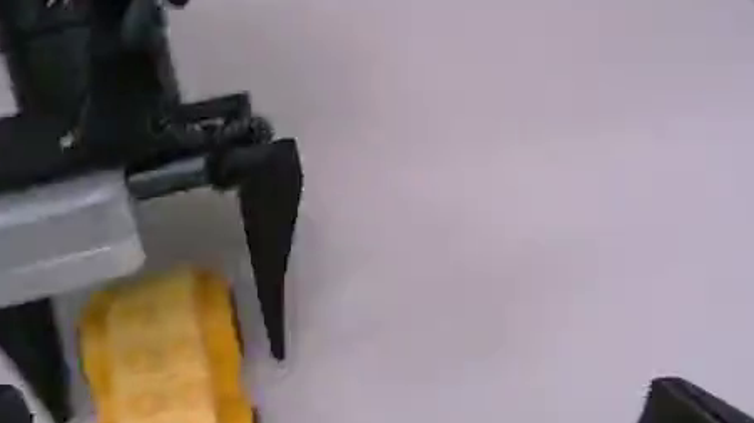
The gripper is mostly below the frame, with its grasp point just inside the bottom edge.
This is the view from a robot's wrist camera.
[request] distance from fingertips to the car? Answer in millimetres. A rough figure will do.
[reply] 141mm
